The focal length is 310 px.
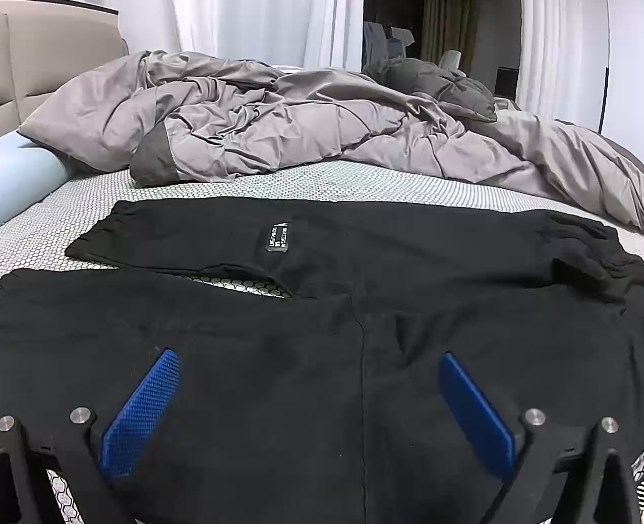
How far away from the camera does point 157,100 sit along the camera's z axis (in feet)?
2.223

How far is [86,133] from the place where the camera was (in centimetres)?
59.6

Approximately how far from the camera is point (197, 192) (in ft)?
1.780

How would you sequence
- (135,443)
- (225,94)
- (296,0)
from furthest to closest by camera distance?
(296,0) > (225,94) > (135,443)

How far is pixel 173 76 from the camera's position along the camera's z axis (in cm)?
74.8

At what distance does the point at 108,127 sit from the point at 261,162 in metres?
0.444

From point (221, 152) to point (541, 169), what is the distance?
750mm

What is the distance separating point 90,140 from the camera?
601 millimetres

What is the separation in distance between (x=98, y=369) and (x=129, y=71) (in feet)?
3.182

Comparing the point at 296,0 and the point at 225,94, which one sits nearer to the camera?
the point at 225,94

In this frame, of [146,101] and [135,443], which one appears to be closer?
[135,443]

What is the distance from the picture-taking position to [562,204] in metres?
0.584

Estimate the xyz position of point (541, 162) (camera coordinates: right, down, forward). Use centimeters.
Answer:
(53.6, -24.1, 59.5)

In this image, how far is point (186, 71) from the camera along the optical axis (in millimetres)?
757

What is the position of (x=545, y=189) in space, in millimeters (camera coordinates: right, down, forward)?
(547, -178, 603)

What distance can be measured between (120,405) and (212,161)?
603 mm

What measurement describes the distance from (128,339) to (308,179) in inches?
19.77

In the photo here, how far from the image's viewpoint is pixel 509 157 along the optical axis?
0.628m

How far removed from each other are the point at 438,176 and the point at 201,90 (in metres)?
0.681

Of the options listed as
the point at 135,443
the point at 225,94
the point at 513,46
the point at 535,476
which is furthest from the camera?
the point at 513,46

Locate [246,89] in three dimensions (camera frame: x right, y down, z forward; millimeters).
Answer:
(-226, -538, 846)

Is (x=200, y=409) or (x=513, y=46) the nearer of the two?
(x=200, y=409)

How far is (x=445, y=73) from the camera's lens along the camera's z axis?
786 millimetres
